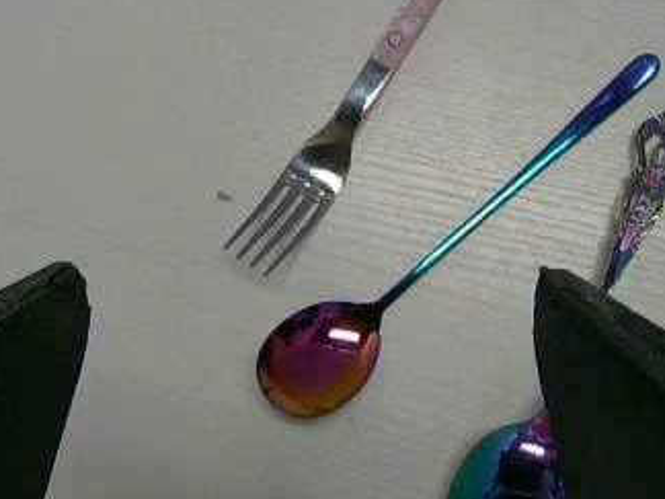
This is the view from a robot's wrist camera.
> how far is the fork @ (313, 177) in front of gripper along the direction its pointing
5.4 inches forward.
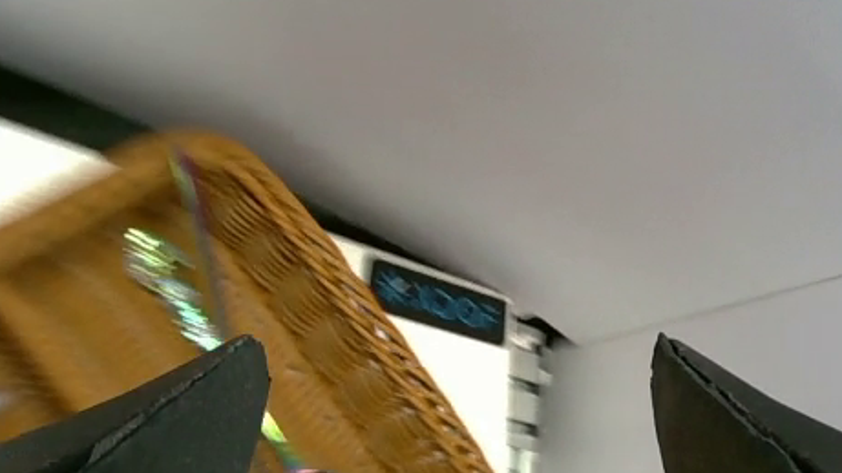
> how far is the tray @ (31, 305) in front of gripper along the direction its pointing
3.5 inches forward.
